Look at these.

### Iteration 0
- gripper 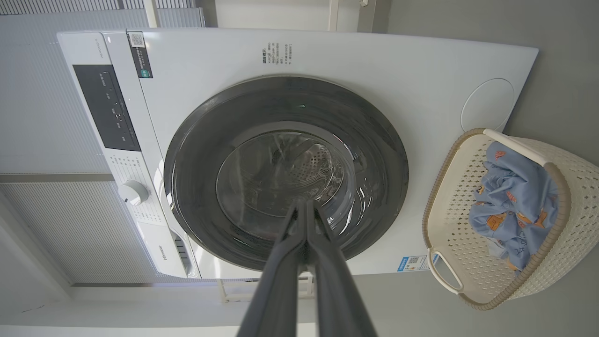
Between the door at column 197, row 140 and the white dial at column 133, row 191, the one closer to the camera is the door.
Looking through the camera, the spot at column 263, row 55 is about 34 cm away.

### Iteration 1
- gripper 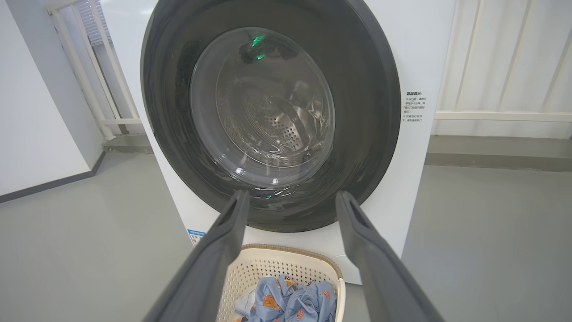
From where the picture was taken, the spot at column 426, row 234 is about 70 cm away.

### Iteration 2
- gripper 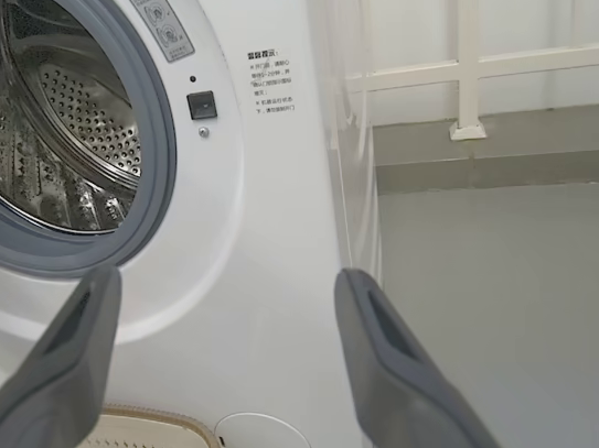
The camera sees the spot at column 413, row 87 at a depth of 121 cm.
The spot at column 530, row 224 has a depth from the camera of 107 cm.
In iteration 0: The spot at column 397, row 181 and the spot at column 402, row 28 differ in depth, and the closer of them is the spot at column 397, row 181.

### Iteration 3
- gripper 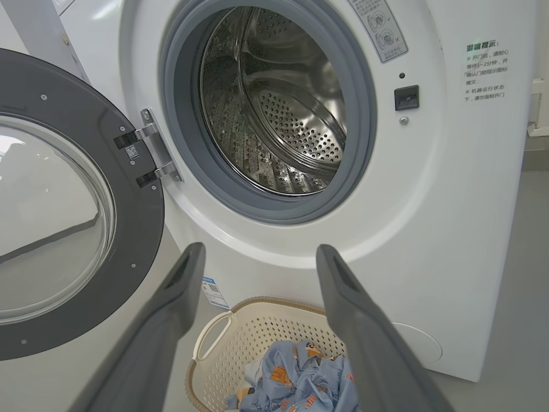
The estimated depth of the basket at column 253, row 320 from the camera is 55 cm.
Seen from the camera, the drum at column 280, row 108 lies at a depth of 68 cm.
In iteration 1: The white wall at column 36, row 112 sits 105 cm from the camera.
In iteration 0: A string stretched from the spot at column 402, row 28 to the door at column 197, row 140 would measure 91 cm.
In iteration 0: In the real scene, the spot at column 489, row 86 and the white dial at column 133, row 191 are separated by 69 cm, point to point.
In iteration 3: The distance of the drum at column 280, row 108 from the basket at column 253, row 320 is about 48 cm.
